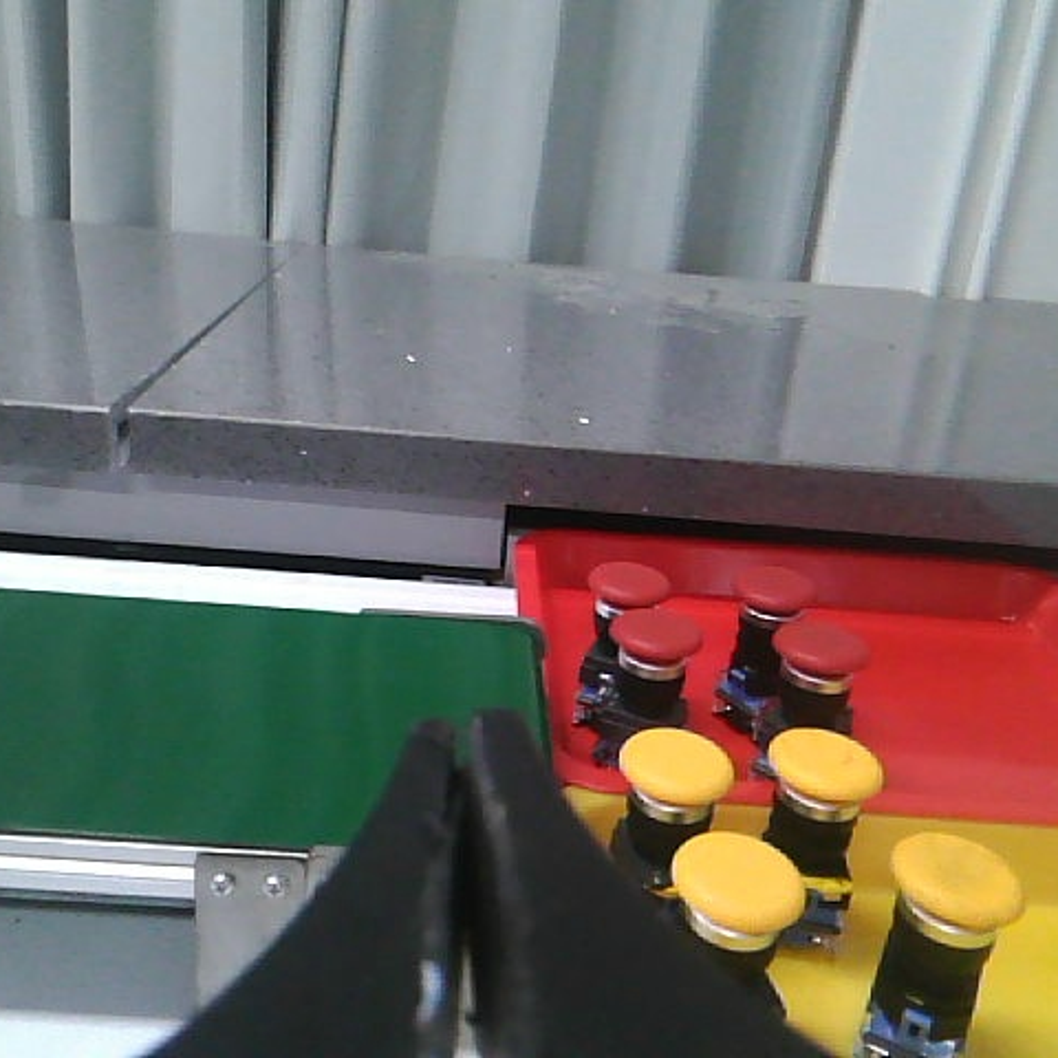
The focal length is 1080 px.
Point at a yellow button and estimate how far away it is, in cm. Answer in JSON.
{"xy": [673, 765], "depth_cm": 36.5}
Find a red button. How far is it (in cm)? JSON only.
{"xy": [821, 649], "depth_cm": 44.4}
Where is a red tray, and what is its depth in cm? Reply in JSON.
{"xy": [1006, 704], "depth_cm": 56.1}
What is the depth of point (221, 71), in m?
1.128
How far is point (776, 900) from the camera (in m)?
0.310
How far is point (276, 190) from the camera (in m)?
1.187
